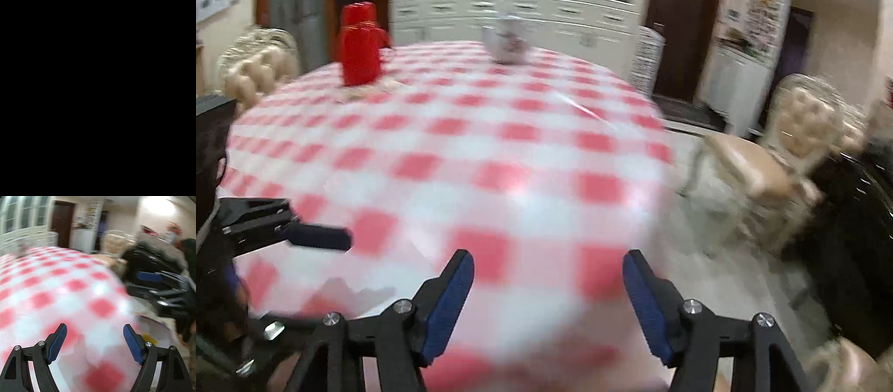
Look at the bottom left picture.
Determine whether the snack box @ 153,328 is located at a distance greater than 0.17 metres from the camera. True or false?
True

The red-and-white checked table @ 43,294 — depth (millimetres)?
Looks like 220 millimetres.

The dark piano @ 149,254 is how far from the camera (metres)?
1.436 metres, roughly.

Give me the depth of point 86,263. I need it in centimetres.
It's about 42.9 centimetres away.

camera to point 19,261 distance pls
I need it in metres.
0.385 metres or so.

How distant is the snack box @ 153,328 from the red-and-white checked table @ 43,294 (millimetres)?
It comes to 522 millimetres.

